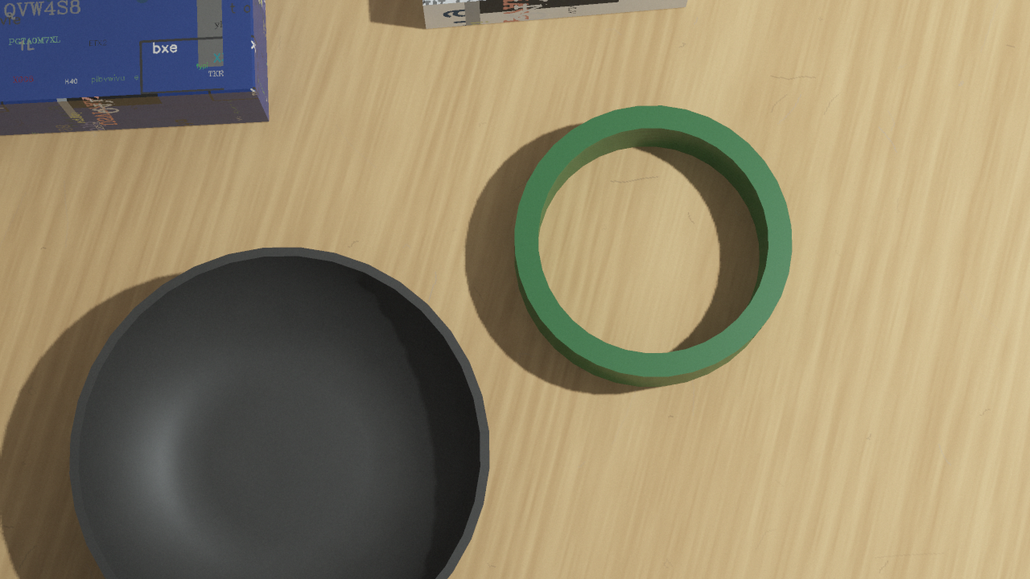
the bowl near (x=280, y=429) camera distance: 65.4 centimeters
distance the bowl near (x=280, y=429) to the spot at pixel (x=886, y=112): 23.5 centimeters
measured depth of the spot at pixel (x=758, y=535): 65.2 centimeters
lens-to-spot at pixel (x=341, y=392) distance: 65.6 centimeters
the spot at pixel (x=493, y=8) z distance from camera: 66.8 centimeters
